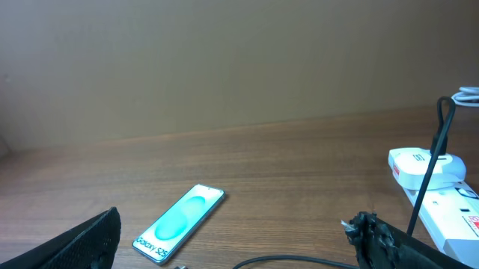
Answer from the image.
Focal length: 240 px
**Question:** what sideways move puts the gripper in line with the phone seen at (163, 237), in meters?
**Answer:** The off-center distance of the phone from the gripper centerline is 0.103 m to the left.

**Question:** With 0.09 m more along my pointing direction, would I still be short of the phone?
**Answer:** yep

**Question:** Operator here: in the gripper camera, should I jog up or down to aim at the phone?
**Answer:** In the camera picture, the vertical way to aim at the phone is down.

